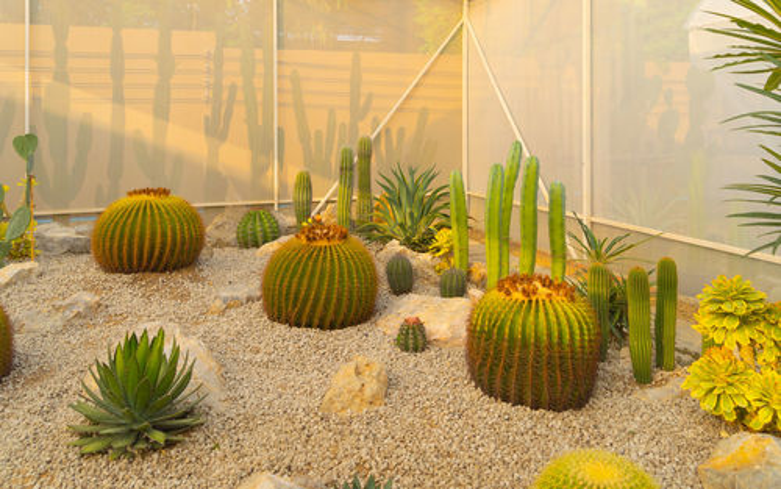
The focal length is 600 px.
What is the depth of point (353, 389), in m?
2.80
